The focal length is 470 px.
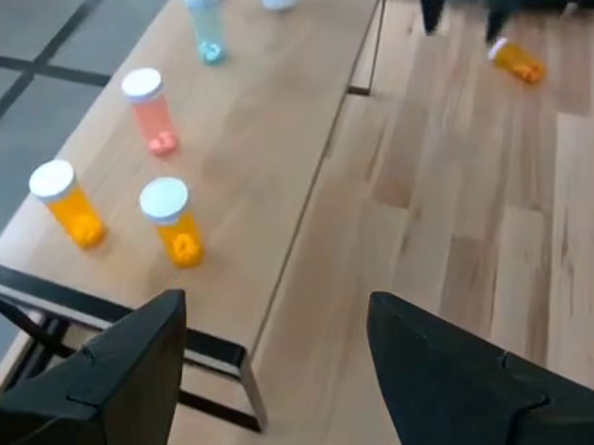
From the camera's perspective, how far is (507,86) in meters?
0.58

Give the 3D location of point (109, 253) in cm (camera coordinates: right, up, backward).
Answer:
(-12.4, -2.1, -29.9)

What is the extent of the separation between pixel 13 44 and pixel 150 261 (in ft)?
7.44

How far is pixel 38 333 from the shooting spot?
380 millimetres

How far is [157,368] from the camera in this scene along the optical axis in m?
0.07

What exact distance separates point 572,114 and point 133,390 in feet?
1.99

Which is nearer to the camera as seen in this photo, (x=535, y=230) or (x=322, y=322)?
(x=322, y=322)

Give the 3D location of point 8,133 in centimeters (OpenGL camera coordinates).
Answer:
(-112.8, 35.1, -172.3)

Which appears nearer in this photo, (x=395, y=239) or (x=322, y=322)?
(x=322, y=322)

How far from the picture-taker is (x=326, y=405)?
0.39 metres

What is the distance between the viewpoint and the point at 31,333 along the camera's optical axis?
374mm

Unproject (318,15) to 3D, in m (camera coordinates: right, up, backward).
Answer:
(0.017, 0.186, -0.431)

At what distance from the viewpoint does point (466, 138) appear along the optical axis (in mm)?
541

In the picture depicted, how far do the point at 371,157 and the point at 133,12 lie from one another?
6.633 ft

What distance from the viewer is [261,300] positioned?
28.2 centimetres

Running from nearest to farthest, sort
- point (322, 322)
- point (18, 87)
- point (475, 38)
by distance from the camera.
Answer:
point (322, 322) → point (475, 38) → point (18, 87)

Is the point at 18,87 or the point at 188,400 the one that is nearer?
the point at 188,400

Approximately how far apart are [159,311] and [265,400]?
33.4cm

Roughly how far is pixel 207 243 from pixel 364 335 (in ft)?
0.62

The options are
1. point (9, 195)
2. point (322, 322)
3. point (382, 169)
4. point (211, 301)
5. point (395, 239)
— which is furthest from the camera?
point (9, 195)

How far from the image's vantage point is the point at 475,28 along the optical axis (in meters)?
0.64

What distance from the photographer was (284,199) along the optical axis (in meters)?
0.32

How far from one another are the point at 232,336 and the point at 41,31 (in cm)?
234.4
